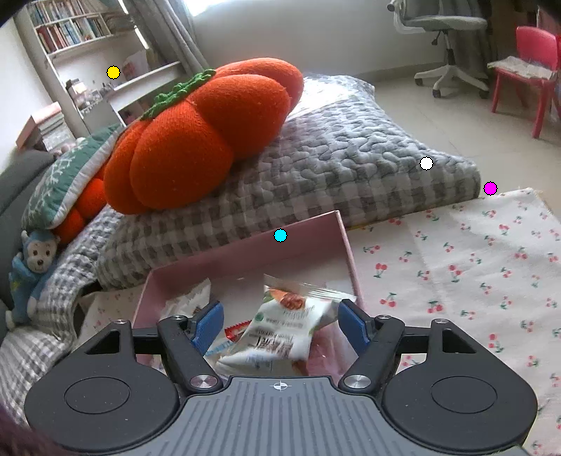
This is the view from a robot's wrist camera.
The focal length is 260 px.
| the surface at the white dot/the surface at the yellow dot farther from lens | the surface at the yellow dot |
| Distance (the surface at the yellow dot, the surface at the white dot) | 222.1 cm |
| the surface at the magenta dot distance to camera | 64.9 cm |
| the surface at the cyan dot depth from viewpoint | 27.9 cm |
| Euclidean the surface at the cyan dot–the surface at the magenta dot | 80.5 cm |
